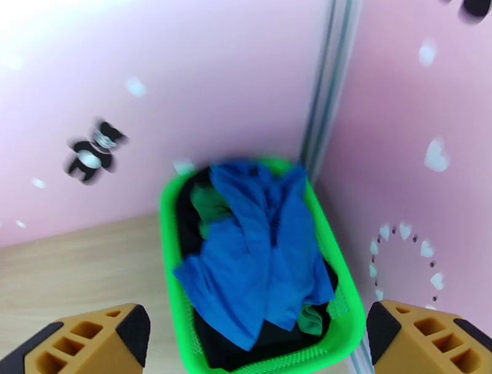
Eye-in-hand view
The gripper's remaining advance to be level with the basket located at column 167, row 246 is 23.8 centimetres.
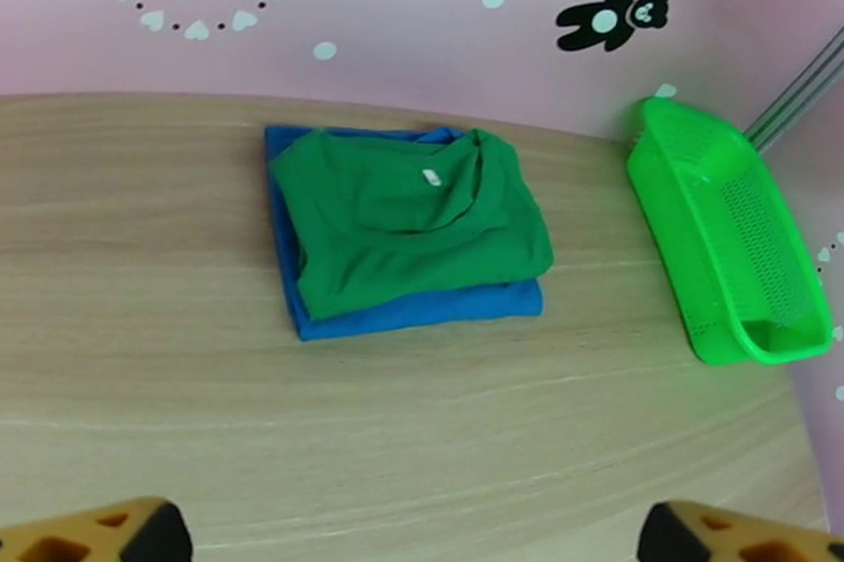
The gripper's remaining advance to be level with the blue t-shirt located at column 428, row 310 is 34.3 centimetres.
